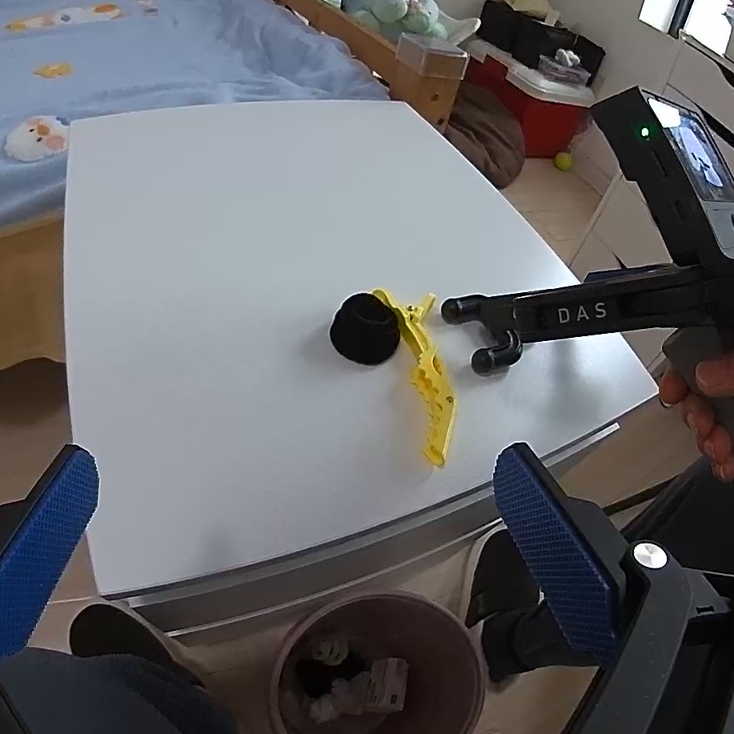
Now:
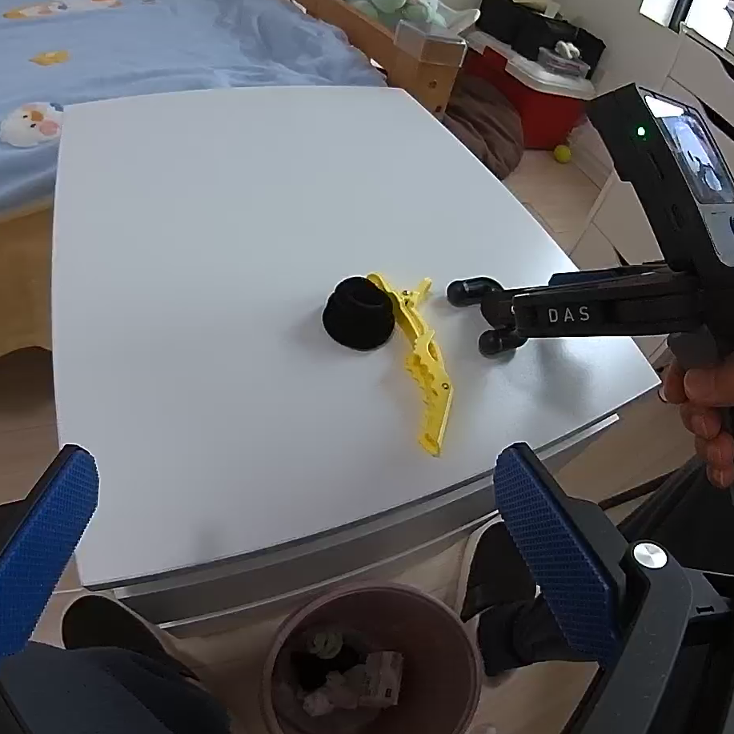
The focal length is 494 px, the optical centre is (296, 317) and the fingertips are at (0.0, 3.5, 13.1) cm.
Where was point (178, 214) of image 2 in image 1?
[186, 231]
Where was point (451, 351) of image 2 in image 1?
[454, 365]
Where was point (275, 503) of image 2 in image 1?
[283, 513]
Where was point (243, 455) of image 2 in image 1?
[252, 467]
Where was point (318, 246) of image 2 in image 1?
[324, 262]
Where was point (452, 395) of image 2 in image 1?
[456, 407]
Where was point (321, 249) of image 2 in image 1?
[326, 265]
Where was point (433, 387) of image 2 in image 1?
[437, 401]
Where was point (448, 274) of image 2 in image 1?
[446, 292]
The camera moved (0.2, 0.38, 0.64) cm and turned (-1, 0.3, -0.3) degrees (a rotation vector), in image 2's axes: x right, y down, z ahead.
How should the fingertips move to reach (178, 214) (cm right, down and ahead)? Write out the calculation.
Same point in image 1: (186, 231)
Lens distortion: small
With the camera's turn undone = (186, 231) rotated by (1, -0.3, 0.3) degrees = (183, 221)
Parallax in y = 221 − 214 = 7 px, too small to triangulate
Depth ≈ 29.6 cm
Right of the camera ≈ -7.3 cm
Down from the camera ≈ -6.5 cm
Offset = (right, down, depth) − fingertips = (-7.3, -6.5, 29.6) − (0.0, 3.5, 13.1) = (-7.3, -10.0, 16.5) cm
Between the fingers? no
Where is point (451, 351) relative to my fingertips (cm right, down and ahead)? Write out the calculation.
Same point in image 1: (454, 365)
Lens distortion: small
With the camera's turn undone = (454, 365) rotated by (1, -0.3, 0.3) degrees = (451, 357)
Parallax in y = 357 − 351 = 6 px, too small to triangulate
Depth ≈ 25.4 cm
Right of the camera ≈ 8.3 cm
Down from the camera ≈ 1.8 cm
Offset = (right, down, depth) − fingertips = (8.3, 1.8, 25.4) − (0.0, 3.5, 13.1) = (8.3, -1.7, 12.3) cm
Between the fingers? no
